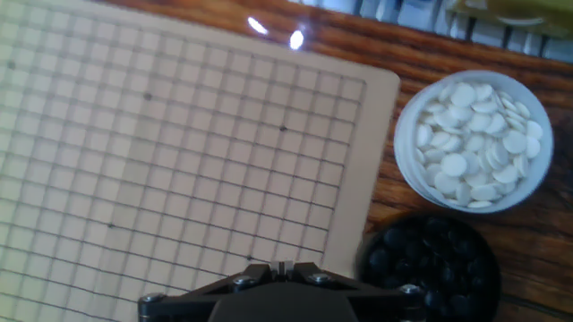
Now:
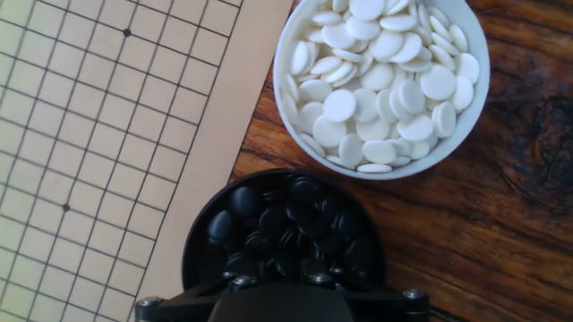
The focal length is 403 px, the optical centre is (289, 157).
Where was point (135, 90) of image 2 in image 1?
[291, 167]
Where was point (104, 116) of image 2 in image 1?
[271, 188]
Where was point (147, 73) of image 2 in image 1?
[298, 154]
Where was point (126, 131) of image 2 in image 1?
[288, 197]
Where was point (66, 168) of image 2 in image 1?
[247, 229]
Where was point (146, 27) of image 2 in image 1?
[295, 122]
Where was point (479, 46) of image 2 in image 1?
[539, 115]
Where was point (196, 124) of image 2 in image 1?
[337, 186]
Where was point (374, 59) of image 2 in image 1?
[472, 131]
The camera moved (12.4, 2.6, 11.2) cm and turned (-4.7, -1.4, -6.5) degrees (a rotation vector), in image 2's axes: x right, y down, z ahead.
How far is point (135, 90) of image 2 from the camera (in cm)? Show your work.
Same point in image 1: (291, 167)
Lens distortion: small
With the camera's turn undone = (291, 167) rotated by (4.7, 1.4, 6.5) degrees = (302, 135)
Parallax in x = 302 - 135 = 167 px
Pixels from centre = 302 - 289 = 13 px
Depth = (focal length * move right - pixels from centre * move ahead) / parallax = (403 * 12.4 - 13 * 11.2) / 167 = (4997.2 - 145.6) / 167 = 4851.6 / 167 = 29.1 cm
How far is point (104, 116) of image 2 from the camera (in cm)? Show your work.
Same point in image 1: (271, 188)
Lens distortion: small
With the camera's turn undone = (271, 188) rotated by (4.7, 1.4, 6.5) degrees = (279, 153)
Parallax in x = 279 - 104 = 175 px
Pixels from centre = 279 - 289 = -10 px
Depth = (focal length * move right - pixels from centre * move ahead) / parallax = (403 * 12.4 - (-10) * 11.2) / 175 = (4997.2 - (-112)) / 175 = 5109.2 / 175 = 29.2 cm
